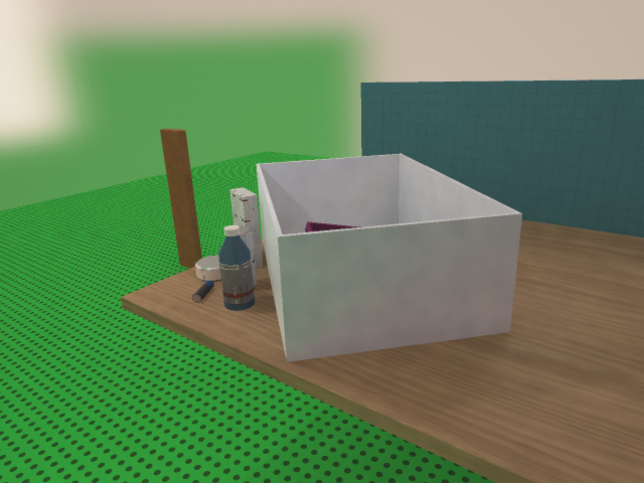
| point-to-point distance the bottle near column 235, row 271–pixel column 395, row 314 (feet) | 1 |
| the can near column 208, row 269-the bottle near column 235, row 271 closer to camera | bottle |
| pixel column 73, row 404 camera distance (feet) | 6 |
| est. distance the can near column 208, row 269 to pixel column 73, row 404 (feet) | 4 |
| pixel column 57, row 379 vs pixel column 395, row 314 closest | pixel column 395, row 314 |
